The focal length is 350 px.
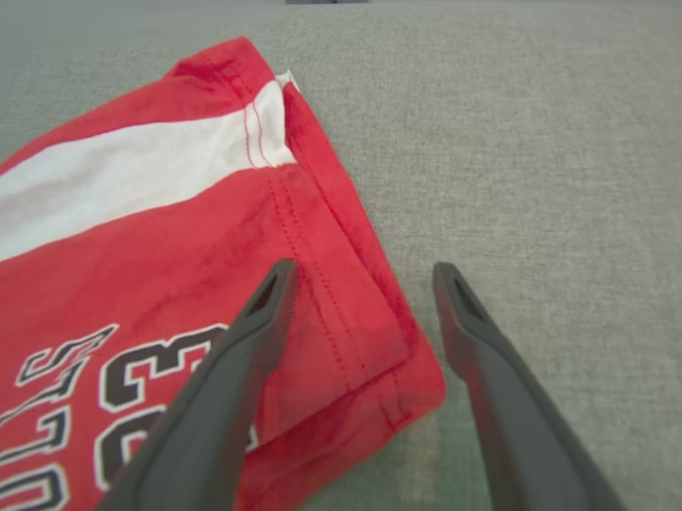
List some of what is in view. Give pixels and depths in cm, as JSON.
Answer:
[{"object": "red shorts", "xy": [129, 234], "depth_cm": 11.8}, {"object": "bare grey table", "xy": [590, 178], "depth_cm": 12.1}]

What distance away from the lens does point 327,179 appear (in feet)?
0.423

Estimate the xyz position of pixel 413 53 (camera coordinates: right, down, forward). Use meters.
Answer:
(0.034, -0.097, 0.161)

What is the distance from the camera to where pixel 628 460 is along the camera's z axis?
0.088m

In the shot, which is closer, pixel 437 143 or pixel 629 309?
pixel 629 309

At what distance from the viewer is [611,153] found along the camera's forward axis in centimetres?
12.5

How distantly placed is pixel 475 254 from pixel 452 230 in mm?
12

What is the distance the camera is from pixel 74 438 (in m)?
0.076

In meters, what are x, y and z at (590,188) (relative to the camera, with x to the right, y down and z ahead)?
(0.093, -0.025, 0.120)

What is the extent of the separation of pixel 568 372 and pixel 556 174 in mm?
72

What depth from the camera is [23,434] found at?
7.9 cm

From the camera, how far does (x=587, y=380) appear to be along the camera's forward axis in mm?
96

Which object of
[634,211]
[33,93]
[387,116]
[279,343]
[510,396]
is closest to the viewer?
[510,396]

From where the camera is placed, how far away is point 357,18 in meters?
0.180

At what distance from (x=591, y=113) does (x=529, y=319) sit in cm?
9.6

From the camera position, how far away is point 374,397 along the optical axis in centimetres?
9.6

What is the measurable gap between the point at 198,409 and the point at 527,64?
0.597 ft

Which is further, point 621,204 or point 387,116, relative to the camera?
point 387,116
